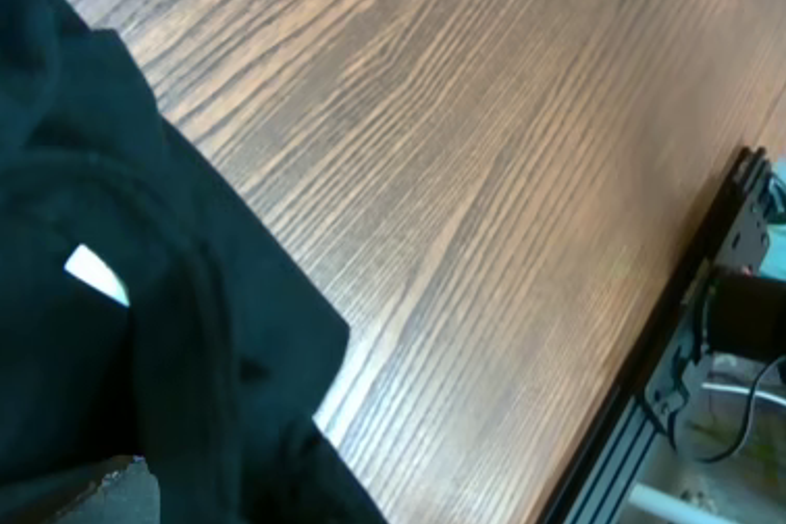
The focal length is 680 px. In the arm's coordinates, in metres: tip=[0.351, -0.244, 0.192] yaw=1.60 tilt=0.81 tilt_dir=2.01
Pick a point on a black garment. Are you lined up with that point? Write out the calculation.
Black garment: at (1, 152)
Spot straight below the gripper: (95, 282)
Gap right in the image ≈ -0.025 m
Gap up in the image ≈ 0.045 m
Image right, in the arm's axes = (cos(yaw), sin(yaw)) = (cos(1.60), sin(1.60)) = (-0.029, 1.000)
Image up, in the arm's axes = (-sin(yaw), cos(yaw)) = (-1.000, -0.029)
Move = gap right * image right + gap up * image up = -0.025 * (-0.029, 1.000) + 0.045 * (-1.000, -0.029) = (-0.044, -0.026) m
Goal = tip + move = (0.351, -0.244) + (-0.044, -0.026) = (0.307, -0.270) m
Distance to move = sqrt((-0.044)^2 + (-0.026)^2) = 0.051 m
Lined up (within 0.02 m)? 0.051 >= 0.02, so no
